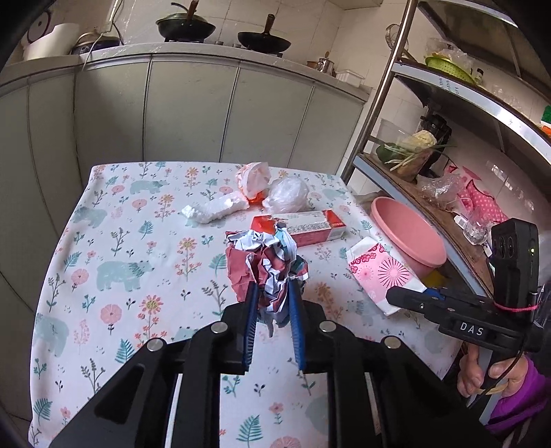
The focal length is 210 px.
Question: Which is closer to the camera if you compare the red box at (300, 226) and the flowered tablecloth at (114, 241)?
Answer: flowered tablecloth

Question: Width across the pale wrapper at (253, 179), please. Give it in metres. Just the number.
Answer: 0.045

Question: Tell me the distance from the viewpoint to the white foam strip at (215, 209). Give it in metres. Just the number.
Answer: 0.265

